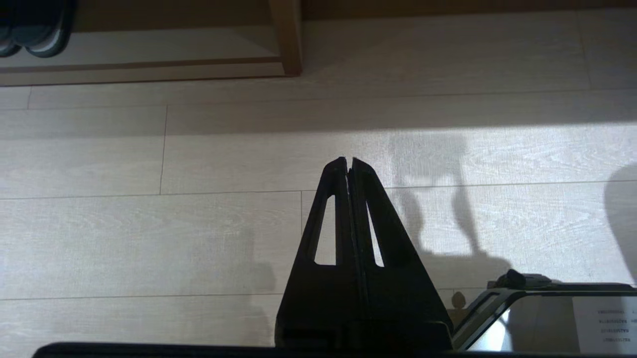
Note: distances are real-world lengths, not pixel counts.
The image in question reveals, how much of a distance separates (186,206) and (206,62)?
28.7 centimetres

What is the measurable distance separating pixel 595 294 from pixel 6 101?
1.102 m

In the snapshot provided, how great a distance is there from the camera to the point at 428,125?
66.9 centimetres

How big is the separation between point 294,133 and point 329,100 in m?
0.103

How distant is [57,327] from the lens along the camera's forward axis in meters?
0.602

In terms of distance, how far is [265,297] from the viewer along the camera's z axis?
606 mm

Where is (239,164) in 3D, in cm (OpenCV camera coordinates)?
(-16.5, -3.4, 66.2)

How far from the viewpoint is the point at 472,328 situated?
0.382m

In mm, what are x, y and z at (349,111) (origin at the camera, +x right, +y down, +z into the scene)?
(61, -146, 679)

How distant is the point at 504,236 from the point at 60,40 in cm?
94.5

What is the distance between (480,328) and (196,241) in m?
0.505

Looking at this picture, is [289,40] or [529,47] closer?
[289,40]

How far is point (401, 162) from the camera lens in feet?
2.147

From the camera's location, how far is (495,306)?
0.380 metres

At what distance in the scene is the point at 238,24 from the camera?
0.642 m

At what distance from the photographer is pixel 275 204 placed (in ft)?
2.110

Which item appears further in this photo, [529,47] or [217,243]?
[529,47]

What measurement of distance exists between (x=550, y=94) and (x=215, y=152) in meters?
0.709

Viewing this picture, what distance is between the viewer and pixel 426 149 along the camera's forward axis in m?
0.659

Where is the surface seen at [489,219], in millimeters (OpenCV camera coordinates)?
(329, 76, 627)
